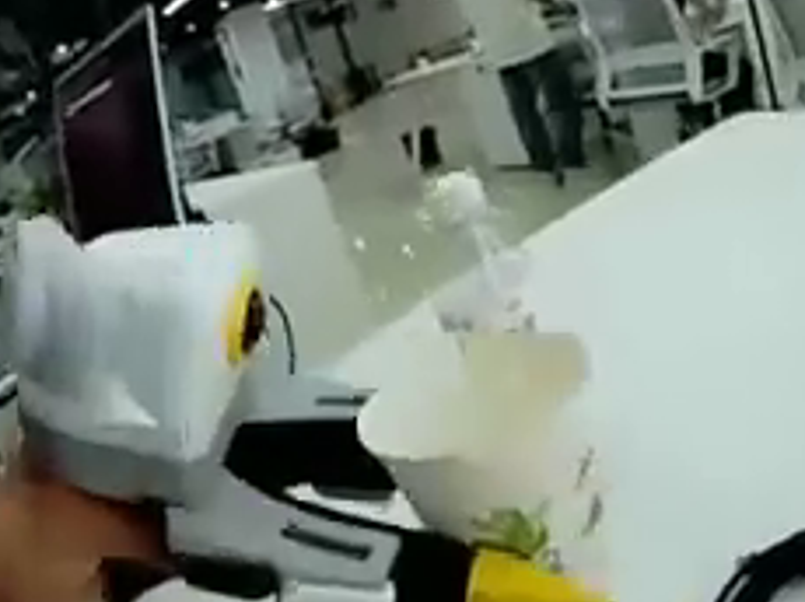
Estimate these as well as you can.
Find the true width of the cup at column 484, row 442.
approx. 64 millimeters
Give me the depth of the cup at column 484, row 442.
approx. 198 millimeters
